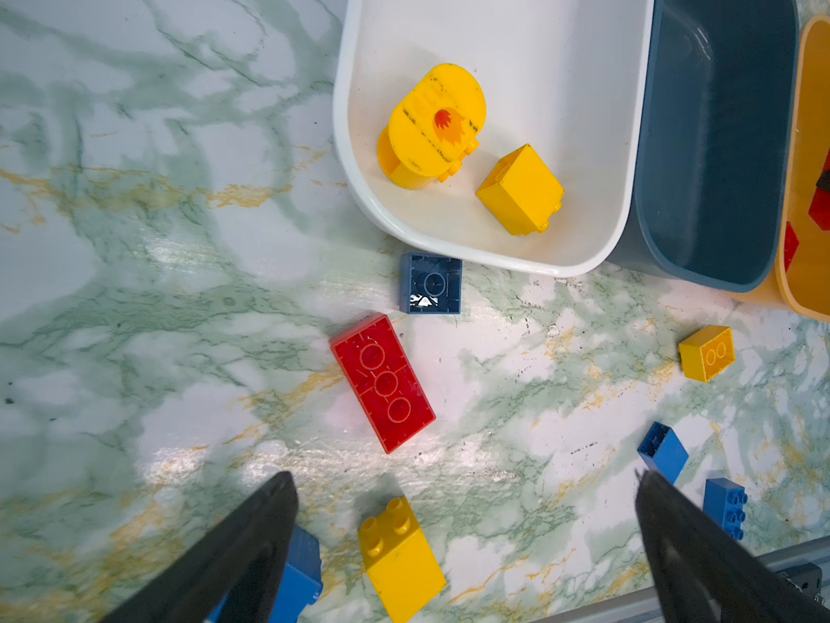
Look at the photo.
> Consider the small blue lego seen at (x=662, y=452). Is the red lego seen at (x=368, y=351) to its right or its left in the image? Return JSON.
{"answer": "left"}
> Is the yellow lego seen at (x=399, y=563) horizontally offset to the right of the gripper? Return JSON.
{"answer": false}
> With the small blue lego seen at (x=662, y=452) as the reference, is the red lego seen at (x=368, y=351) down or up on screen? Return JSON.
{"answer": "up"}
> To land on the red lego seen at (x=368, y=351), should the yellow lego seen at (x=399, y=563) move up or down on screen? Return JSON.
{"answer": "up"}
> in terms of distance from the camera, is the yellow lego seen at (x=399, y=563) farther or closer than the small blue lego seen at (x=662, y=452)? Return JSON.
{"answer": "closer"}
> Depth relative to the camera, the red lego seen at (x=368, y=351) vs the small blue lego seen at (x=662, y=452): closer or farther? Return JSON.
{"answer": "closer"}
